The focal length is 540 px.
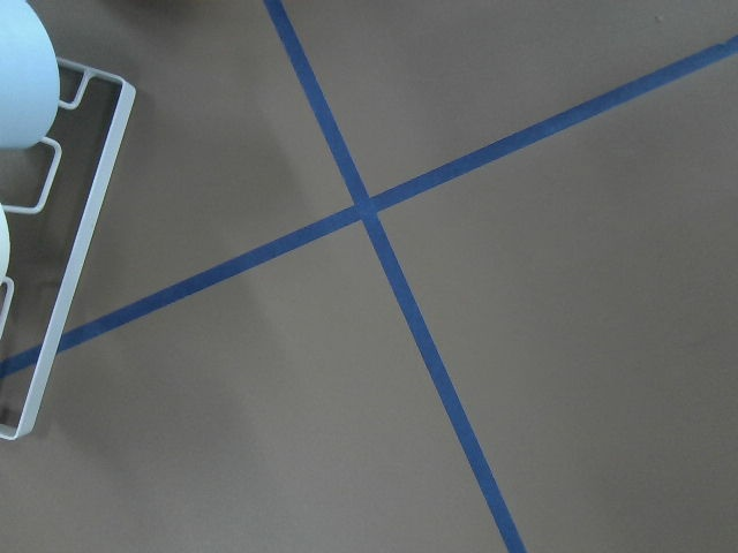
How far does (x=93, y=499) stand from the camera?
13.00 inches

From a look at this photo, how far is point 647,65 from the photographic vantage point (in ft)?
1.05

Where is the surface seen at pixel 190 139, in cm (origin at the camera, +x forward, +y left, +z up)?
(32.8, 10.9, 8.6)

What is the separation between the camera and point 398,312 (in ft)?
1.06

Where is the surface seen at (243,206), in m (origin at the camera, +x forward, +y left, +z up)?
(0.327, 0.077, 0.045)

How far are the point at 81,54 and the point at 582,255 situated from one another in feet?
1.08

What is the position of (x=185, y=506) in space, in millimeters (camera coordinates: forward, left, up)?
(328, 113, -139)

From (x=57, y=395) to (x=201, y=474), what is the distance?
10.2cm

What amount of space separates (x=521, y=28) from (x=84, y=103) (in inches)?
10.61

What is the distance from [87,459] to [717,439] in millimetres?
382

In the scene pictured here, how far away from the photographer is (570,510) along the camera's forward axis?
321 mm

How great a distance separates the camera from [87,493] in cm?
33.0

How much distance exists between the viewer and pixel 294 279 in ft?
1.07

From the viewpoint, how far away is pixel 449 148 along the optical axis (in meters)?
0.32

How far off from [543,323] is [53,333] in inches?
11.61

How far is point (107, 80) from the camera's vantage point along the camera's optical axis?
0.33 meters

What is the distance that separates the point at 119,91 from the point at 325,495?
277 mm

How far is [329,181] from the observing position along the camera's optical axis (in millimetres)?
326
